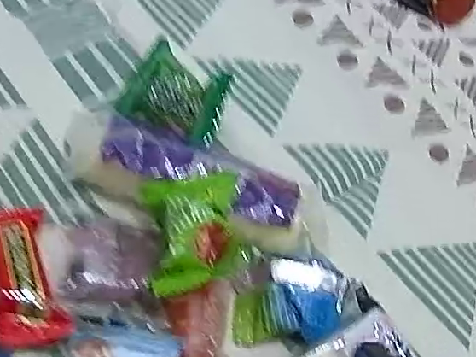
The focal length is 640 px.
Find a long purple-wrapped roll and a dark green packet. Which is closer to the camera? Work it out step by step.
Long purple-wrapped roll: at (113, 152), depth ~ 29.6 cm
Dark green packet: at (159, 94), depth ~ 33.1 cm
Comparison: 29.6 < 33.1
Closer: long purple-wrapped roll
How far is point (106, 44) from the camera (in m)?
0.38
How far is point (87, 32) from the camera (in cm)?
37.8
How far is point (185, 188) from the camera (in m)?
0.29
